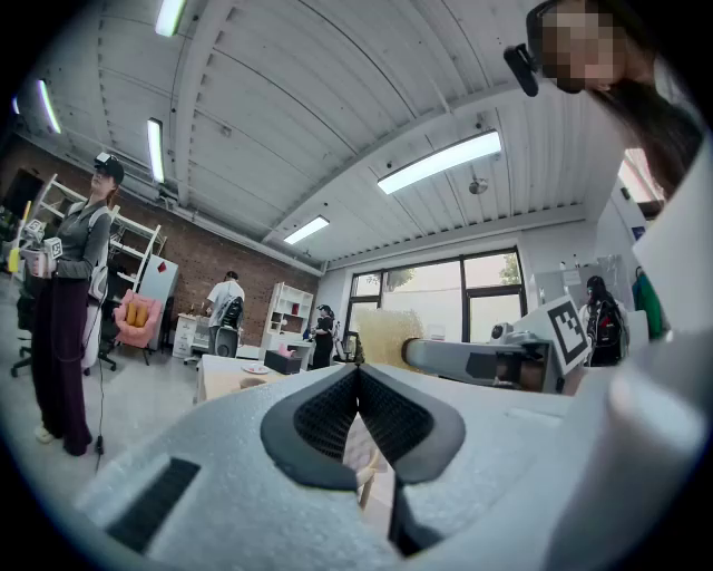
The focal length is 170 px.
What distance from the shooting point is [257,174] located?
198.7 cm

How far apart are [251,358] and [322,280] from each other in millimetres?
2785

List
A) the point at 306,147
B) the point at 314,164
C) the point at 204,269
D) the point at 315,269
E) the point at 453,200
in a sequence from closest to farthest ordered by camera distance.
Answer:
the point at 306,147 → the point at 314,164 → the point at 453,200 → the point at 204,269 → the point at 315,269

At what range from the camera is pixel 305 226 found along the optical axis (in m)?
2.583

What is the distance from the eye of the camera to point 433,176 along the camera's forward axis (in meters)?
1.763

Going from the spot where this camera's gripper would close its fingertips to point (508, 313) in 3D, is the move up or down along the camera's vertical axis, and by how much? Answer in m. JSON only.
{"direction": "down", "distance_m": 0.430}

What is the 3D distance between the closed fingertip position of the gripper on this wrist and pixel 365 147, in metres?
2.114

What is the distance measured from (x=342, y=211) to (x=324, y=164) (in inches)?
35.93

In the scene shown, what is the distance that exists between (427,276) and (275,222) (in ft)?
10.584

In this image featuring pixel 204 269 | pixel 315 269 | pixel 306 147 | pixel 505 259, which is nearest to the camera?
pixel 306 147

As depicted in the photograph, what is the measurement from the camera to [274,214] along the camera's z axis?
2.895 metres

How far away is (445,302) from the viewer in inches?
108.04

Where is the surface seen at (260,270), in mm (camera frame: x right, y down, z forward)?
(-2348, -285, 3748)

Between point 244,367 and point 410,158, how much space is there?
7.787 feet

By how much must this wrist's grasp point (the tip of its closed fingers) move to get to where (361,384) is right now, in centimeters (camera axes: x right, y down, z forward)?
(-0.5, 1.1, -1.3)

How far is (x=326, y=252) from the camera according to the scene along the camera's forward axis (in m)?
4.231

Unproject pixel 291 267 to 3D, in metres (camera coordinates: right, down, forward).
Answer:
(-1.786, -0.412, 4.393)

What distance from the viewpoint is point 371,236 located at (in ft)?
10.904

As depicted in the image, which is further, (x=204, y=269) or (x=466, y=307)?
(x=204, y=269)

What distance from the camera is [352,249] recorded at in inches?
154.92

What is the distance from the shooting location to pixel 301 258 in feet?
14.859

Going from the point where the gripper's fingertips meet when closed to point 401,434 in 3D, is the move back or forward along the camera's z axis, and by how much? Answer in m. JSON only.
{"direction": "back", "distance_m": 0.049}

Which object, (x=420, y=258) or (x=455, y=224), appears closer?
(x=455, y=224)

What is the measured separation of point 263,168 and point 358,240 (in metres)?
2.197

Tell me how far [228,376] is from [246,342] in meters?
3.437

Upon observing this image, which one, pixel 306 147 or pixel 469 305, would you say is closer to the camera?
pixel 306 147

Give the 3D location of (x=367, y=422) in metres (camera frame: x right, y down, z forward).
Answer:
(0.006, 0.088, 0.088)
